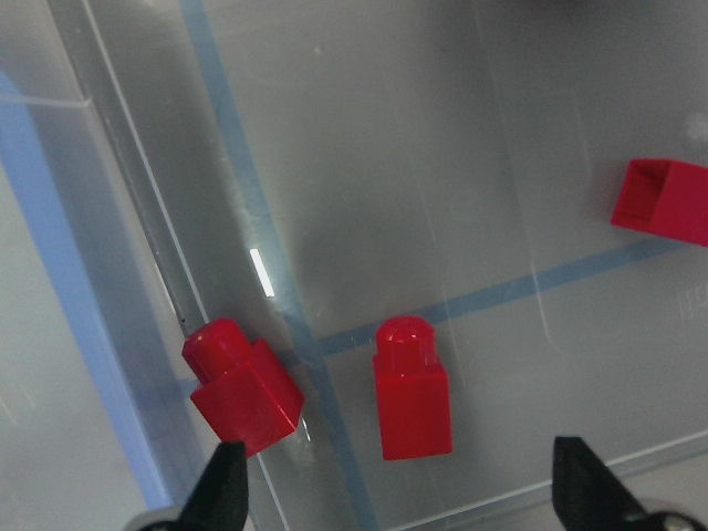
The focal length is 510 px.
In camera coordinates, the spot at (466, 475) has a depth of 0.267m.
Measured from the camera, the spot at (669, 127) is 0.238m away.
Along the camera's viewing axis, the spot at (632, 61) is 0.232m out.
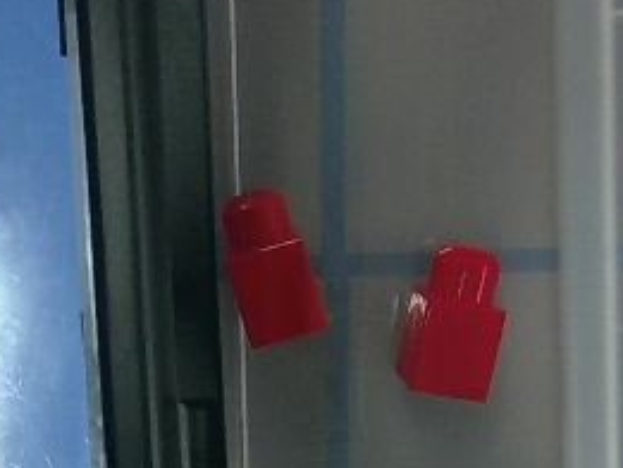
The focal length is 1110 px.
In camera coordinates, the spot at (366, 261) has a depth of 0.462m.
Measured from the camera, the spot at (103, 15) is 0.268m away.
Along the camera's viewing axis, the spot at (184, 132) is 0.280m out.
